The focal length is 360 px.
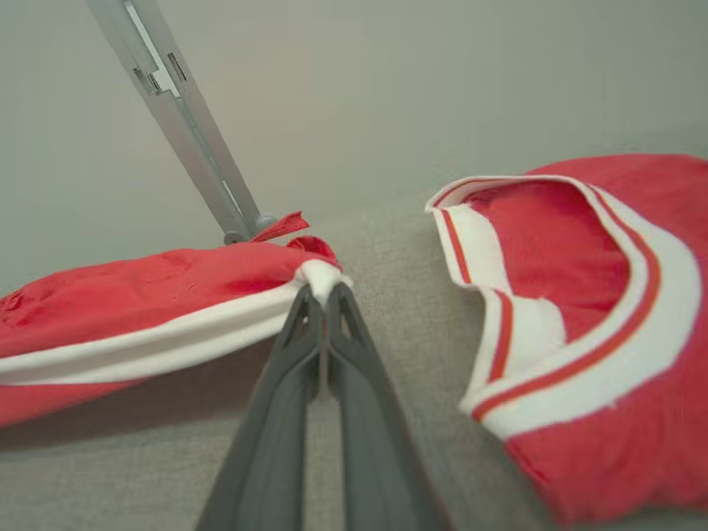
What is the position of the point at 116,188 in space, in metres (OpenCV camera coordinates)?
(-0.349, -0.114, 0.494)

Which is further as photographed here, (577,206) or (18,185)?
(18,185)

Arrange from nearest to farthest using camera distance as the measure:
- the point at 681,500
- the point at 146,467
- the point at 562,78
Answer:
the point at 681,500
the point at 146,467
the point at 562,78

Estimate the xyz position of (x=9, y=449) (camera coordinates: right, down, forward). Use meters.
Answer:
(-0.189, 0.102, 0.172)

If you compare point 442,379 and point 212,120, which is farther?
point 212,120

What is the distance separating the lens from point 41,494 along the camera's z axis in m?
0.15

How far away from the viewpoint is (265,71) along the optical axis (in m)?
0.43

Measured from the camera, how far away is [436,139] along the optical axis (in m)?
0.50

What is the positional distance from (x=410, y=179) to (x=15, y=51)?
523 millimetres

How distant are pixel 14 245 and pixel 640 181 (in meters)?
0.77

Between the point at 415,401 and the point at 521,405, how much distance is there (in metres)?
0.05

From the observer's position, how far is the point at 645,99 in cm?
48.0

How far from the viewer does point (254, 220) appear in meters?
0.56

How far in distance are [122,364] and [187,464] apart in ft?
0.17

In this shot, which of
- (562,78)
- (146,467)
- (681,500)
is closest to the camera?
(681,500)

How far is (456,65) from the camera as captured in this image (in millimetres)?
444

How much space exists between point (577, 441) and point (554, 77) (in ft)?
1.61

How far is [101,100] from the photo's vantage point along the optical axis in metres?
0.42

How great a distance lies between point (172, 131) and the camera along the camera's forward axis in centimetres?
45.8

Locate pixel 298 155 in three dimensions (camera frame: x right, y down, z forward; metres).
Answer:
(-0.079, -0.154, 0.504)

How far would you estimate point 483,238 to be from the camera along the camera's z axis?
0.18 metres

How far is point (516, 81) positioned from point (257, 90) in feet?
1.04

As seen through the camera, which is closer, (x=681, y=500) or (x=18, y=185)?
(x=681, y=500)
